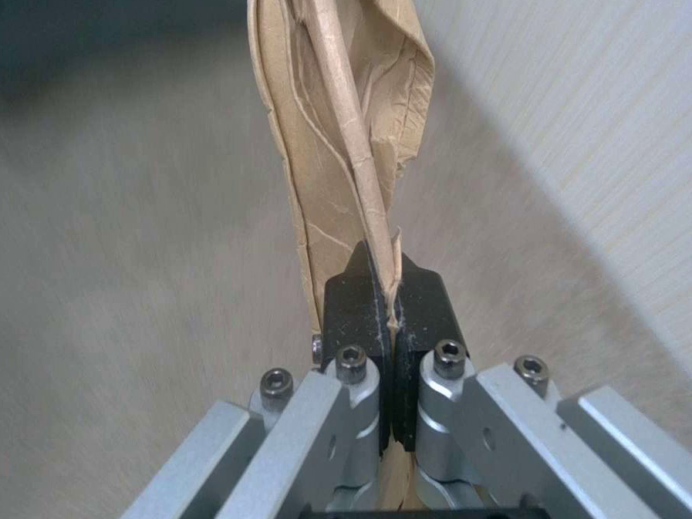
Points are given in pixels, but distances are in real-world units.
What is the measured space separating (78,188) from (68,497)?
0.29 m

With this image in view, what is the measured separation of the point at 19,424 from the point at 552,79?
2.567 feet

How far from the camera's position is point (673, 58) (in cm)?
47.2

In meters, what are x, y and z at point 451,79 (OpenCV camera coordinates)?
(0.210, -0.269, 0.749)

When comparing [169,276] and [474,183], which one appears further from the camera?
[474,183]

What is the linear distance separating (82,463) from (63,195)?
26.8 cm

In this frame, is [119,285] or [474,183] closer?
[119,285]

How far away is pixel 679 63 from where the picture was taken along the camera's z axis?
1.537 ft

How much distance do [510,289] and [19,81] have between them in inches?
30.10

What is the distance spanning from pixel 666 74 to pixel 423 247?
35.1 cm

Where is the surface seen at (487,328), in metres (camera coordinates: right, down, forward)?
(0.211, 0.078, 0.560)

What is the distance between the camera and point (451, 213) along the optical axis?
63.0 cm

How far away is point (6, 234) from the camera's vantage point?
460 mm

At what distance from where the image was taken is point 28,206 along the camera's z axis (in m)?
0.48

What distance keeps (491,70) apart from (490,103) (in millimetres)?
46

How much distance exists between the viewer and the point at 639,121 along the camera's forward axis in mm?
522

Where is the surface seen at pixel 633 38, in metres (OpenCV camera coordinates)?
(0.381, -0.220, 0.497)

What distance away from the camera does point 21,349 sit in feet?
1.37

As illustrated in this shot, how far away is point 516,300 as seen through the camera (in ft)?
1.94

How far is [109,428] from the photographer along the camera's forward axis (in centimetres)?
40.8
